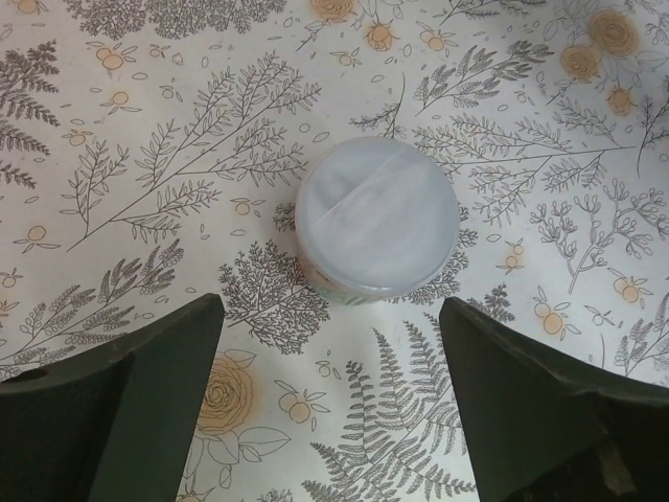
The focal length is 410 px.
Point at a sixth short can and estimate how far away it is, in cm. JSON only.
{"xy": [376, 225], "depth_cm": 16.1}
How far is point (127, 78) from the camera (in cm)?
23.5
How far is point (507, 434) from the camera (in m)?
0.092
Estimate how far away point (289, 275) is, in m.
0.224
